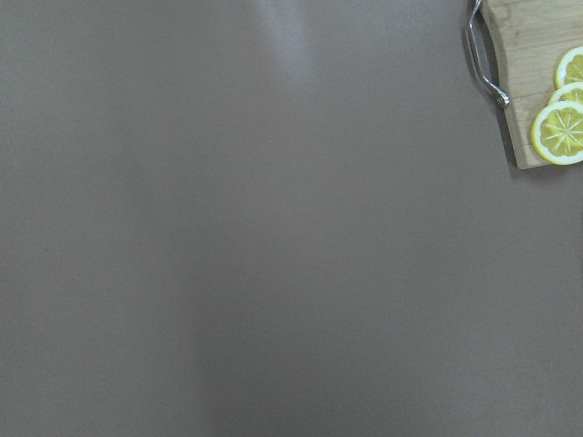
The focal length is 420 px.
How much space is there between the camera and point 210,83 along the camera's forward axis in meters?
0.400

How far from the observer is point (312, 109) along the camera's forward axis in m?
0.401

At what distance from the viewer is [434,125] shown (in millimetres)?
402

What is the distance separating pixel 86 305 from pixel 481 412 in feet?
1.226

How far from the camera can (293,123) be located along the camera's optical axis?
0.400 m

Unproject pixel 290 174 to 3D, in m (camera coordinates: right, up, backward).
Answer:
(-0.002, 0.044, -0.397)

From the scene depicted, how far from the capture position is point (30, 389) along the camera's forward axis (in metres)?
0.380

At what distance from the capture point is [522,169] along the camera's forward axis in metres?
0.400

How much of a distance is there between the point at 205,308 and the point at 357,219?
162mm

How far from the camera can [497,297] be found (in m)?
0.394

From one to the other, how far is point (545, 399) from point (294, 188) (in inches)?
11.94

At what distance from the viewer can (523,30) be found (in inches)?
15.41

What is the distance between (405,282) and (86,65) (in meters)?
0.362

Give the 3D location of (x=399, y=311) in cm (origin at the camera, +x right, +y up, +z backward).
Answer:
(9.9, -8.4, -39.2)

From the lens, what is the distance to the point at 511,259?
39.7 centimetres

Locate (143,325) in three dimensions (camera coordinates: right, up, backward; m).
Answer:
(-0.135, -0.095, -0.386)

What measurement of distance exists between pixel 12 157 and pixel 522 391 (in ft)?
1.706

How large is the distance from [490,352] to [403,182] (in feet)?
0.581
